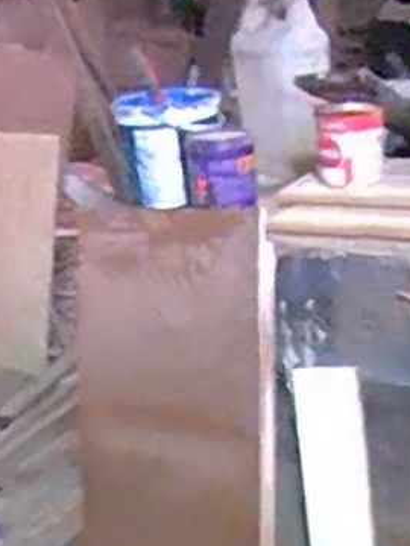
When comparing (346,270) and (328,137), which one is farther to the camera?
(328,137)

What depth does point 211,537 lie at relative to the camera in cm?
146.4

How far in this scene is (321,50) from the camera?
5.684ft

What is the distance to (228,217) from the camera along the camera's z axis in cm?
146.3

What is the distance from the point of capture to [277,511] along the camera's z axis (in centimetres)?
154.4

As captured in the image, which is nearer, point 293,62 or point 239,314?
point 239,314

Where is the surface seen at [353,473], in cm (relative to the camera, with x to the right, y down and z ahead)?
(24.2, 32.8, 147.7)

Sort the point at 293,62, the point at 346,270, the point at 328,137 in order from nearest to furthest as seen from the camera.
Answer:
the point at 346,270 < the point at 328,137 < the point at 293,62

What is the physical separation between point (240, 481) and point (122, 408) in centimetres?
29.1

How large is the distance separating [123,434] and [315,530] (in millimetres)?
373

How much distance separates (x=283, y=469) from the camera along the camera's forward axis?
151.8cm

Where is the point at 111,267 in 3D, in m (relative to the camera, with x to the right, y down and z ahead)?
(-0.167, -0.007, 1.699)

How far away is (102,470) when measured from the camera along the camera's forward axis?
161.7 cm

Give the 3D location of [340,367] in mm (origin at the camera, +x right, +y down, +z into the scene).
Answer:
(218, 151, 1463)

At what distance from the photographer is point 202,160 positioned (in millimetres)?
1574

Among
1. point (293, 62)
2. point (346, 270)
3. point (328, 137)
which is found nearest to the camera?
point (346, 270)

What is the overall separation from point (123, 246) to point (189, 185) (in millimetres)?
173

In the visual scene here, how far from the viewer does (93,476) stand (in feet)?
5.34

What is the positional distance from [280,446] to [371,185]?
460 mm

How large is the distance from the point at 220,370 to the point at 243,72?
717 mm

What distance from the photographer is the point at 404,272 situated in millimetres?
1339

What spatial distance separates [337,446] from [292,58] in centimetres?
71.1
